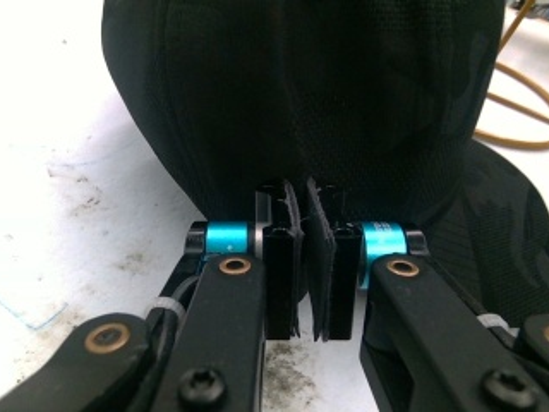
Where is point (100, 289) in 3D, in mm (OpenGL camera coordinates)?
(-69, -33, -145)

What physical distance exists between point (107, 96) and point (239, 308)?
21.3 centimetres

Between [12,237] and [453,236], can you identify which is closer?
[12,237]

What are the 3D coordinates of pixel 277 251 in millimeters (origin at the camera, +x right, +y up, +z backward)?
(1, -11, -86)

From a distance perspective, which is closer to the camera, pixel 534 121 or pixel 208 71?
pixel 208 71

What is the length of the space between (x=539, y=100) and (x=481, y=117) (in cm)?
9.8

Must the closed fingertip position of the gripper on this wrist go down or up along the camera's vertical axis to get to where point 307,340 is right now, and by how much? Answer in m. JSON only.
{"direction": "down", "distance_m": 0.046}

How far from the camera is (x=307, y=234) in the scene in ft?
0.32

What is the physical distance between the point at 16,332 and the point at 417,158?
0.501ft

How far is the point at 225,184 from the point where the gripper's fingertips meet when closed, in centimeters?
2.7

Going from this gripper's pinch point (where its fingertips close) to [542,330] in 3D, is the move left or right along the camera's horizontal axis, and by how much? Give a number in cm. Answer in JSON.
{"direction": "right", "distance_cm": 3.7}

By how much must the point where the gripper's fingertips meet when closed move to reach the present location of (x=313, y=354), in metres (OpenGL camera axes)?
(0.009, -0.050, -0.031)

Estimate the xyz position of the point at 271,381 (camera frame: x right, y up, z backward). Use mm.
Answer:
(-1, -64, -135)

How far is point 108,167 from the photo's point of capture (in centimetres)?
19.0

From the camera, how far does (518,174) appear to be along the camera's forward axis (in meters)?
0.25

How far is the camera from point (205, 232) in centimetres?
9.2

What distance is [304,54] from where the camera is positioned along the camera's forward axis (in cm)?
11.3

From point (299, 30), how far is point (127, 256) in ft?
0.37

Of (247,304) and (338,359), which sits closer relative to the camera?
(247,304)

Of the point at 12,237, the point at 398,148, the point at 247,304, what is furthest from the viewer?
the point at 12,237

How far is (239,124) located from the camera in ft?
0.35

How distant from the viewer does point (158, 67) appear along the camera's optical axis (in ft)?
0.33

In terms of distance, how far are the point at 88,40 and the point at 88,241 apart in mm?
189

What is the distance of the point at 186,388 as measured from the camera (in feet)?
0.15

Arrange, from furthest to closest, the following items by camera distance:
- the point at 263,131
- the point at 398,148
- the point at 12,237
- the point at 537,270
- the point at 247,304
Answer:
1. the point at 537,270
2. the point at 12,237
3. the point at 398,148
4. the point at 263,131
5. the point at 247,304

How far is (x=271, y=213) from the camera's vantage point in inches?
3.87

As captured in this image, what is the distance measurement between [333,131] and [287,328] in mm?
55
